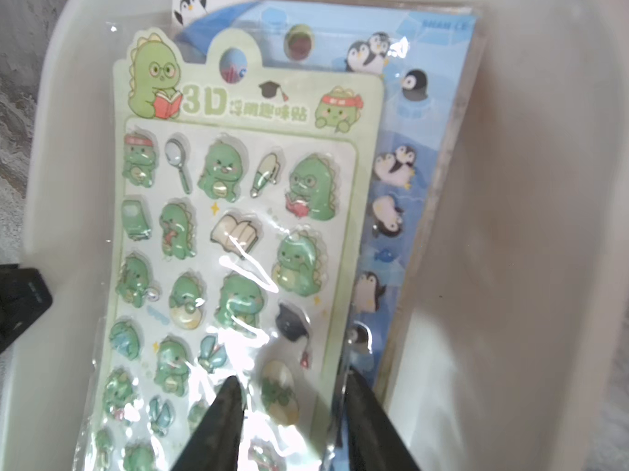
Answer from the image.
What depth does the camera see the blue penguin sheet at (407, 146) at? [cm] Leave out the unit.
8.7

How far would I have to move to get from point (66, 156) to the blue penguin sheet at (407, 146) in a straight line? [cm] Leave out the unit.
11.8

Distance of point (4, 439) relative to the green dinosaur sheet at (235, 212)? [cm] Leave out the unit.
12.3

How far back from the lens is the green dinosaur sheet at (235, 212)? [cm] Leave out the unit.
9.7

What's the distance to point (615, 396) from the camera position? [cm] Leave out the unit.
11.6

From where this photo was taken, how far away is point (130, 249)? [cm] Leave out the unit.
10.9

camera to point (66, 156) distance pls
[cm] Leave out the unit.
10.7

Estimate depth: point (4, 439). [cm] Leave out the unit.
11.5

